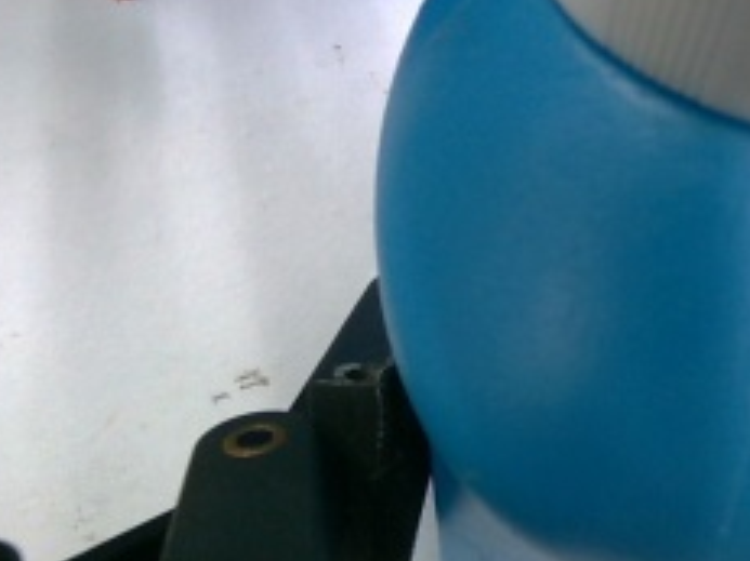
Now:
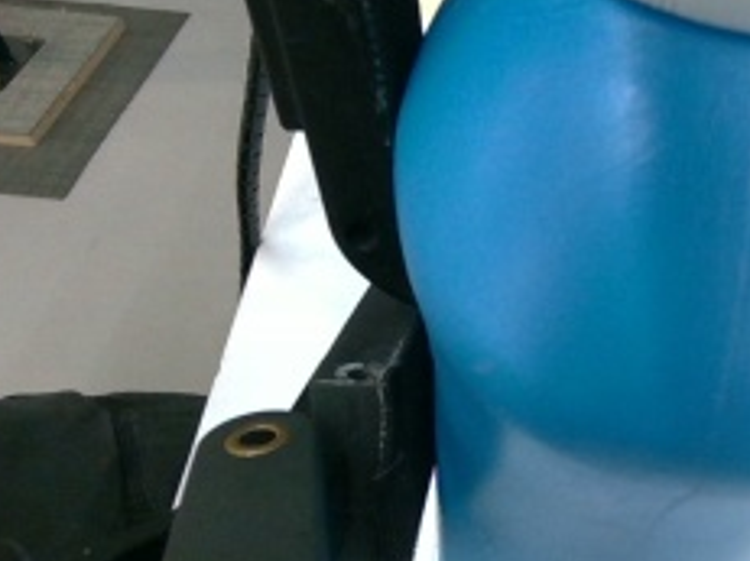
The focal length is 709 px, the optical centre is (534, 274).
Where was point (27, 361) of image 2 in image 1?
out of view
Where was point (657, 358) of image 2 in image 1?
moved
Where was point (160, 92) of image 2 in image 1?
out of view
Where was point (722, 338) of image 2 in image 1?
moved
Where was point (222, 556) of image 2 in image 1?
on the gripper
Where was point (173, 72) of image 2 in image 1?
out of view
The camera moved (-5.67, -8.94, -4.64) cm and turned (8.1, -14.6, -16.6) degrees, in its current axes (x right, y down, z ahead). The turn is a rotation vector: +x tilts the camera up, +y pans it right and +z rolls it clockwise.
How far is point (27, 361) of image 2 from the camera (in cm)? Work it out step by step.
Match in image 1: out of view, so can't triangulate
Depth by eye ≈ 105.4 cm
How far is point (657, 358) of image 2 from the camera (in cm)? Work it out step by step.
Match in image 1: it moved, so can't triangulate
Depth by eye ≈ 5.0 cm
